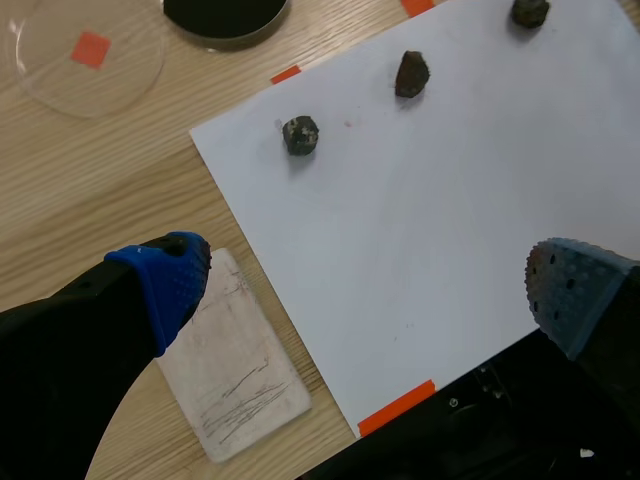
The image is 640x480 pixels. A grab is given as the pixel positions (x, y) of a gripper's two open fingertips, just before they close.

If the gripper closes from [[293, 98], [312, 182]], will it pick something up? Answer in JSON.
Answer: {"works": true}

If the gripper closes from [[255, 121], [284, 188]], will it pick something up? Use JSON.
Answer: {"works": false, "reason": "misses"}

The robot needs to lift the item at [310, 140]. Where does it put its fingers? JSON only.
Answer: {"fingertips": [[263, 140], [335, 140]]}

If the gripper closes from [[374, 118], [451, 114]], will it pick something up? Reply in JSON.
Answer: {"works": false, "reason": "misses"}

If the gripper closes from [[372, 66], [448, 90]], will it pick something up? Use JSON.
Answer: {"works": true}

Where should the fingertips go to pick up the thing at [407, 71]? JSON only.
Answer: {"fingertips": [[377, 74], [441, 84]]}

